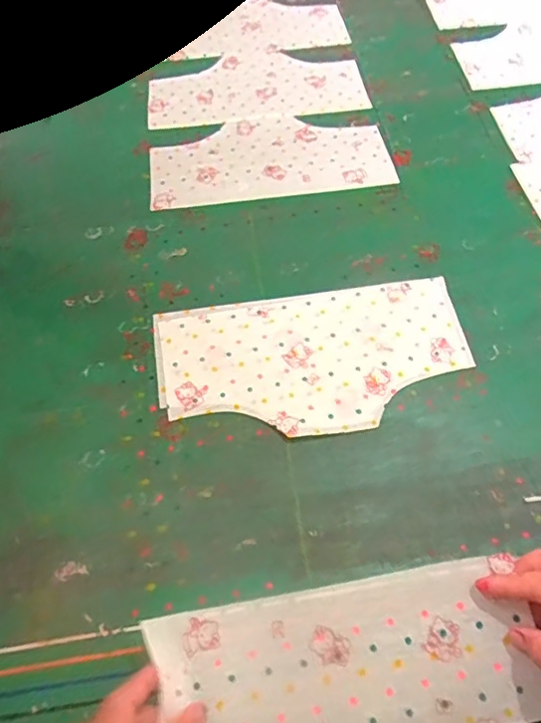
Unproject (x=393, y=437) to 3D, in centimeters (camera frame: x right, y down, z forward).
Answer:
(12.1, 7.5, 54.9)

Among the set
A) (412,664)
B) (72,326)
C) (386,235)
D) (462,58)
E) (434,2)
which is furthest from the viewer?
(434,2)

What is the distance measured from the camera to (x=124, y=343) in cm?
61.5

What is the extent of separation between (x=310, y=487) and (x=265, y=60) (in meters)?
0.719

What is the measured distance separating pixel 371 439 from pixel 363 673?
0.202 m

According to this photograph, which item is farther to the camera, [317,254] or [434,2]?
[434,2]

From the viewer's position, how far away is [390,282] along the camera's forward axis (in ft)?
2.139

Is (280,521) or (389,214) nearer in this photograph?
(280,521)

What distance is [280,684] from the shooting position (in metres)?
0.444

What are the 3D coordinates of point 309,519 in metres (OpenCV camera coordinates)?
(0.036, 0.144, 0.506)

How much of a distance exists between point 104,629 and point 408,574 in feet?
0.855

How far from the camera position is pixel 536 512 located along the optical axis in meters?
0.508

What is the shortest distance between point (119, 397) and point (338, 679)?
330mm

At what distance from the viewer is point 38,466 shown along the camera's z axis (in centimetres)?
53.7

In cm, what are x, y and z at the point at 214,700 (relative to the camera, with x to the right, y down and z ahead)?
(-4.4, 26.7, 43.9)

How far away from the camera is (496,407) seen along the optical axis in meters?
0.563

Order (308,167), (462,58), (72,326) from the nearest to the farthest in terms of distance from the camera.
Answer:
(72,326) < (308,167) < (462,58)

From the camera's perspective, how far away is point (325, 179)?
752 mm

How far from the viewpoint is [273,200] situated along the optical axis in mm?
734

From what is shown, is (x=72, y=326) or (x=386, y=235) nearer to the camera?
(x=72, y=326)

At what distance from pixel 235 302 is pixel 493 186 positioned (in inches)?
14.97

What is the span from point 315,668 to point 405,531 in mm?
138

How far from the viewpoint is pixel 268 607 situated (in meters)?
0.473
